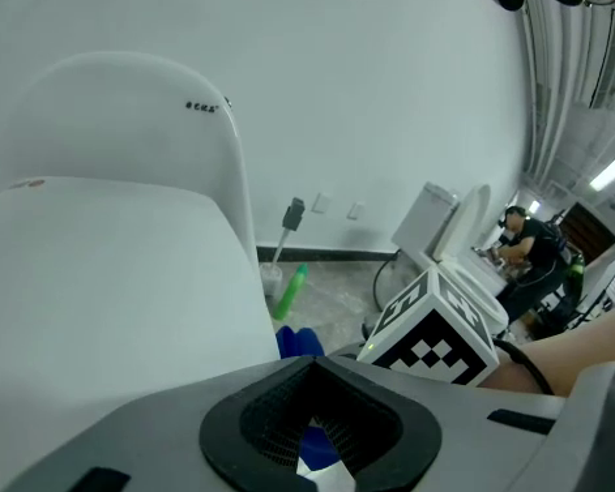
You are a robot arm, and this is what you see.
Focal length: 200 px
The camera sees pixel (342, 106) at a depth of 68.8 cm.
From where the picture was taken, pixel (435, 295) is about 9.1 cm away.
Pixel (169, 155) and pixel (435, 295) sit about 35.6 cm from each other.
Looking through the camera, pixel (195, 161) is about 26.7 cm away.
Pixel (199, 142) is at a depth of 26.2 cm.
